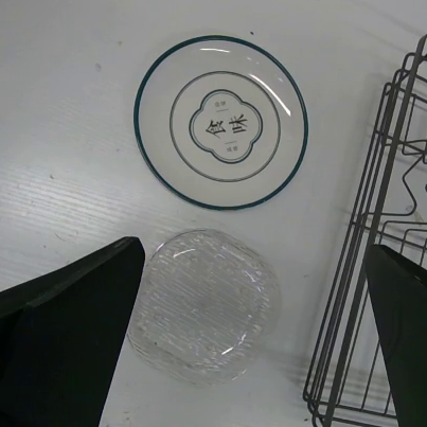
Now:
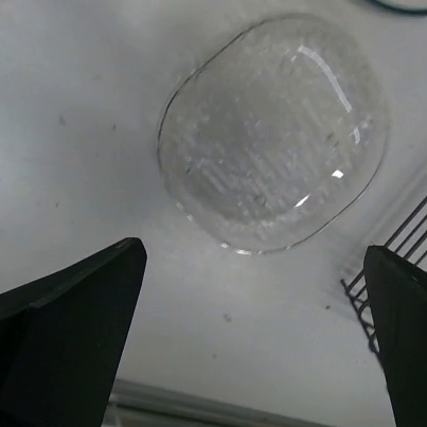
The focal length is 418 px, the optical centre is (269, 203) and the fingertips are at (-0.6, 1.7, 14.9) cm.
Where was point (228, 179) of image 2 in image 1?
[184, 341]
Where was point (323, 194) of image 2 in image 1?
[255, 328]
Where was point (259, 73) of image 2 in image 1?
[180, 270]
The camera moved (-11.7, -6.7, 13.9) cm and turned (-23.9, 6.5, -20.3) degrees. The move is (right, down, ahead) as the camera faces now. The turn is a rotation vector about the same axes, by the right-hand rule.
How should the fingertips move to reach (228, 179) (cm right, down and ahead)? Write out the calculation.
Match in image 1: (184, 341)
Lens distortion: small
Corrected for the turn = (184, 341) rotated by (23.9, -6.5, 20.3) degrees = (125, 120)
Shift in x = 125 - 228 = -103 px
Pixels from centre = 125 - 269 = -144 px
Depth = (focal length * move right - pixels from centre * move ahead) / shift = (418 * (-11.7) - (-144) * 13.9) / (-103) = (-4890.6 - (-2001.6)) / (-103) = -2889 / (-103) = 28.0 cm
Right of the camera = (x - centre x) * depth / focal length = (228 - 269) * 28.0 / 418 = -2.7 cm
Down from the camera = (y - centre y) * depth / focal length = (179 - 203) * 28.0 / 418 = -1.6 cm
From the fingertips = (right, down, depth) - fingertips = (-2.7, -1.6, 28.0) - (-0.6, 1.7, 14.9) = (-2.1, -3.3, 13.1) cm
Between the fingers? no
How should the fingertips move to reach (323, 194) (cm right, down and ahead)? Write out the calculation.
Match in image 1: (255, 328)
Lens distortion: small
Corrected for the turn = (255, 328) rotated by (23.9, -6.5, 20.3) degrees = (197, 133)
Shift in x = 197 - 323 = -126 px
Pixels from centre = 197 - 269 = -72 px
Depth = (focal length * move right - pixels from centre * move ahead) / shift = (418 * (-11.7) - (-72) * 13.9) / (-126) = (-4890.6 - (-1000.8)) / (-126) = -3889.8 / (-126) = 30.9 cm
Right of the camera = (x - centre x) * depth / focal length = (323 - 269) * 30.9 / 418 = 4.0 cm
Down from the camera = (y - centre y) * depth / focal length = (194 - 203) * 30.9 / 418 = -0.7 cm
From the fingertips = (right, down, depth) - fingertips = (4.0, -0.7, 30.9) - (-0.6, 1.7, 14.9) = (4.6, -2.4, 16.0) cm
Between the fingers? no
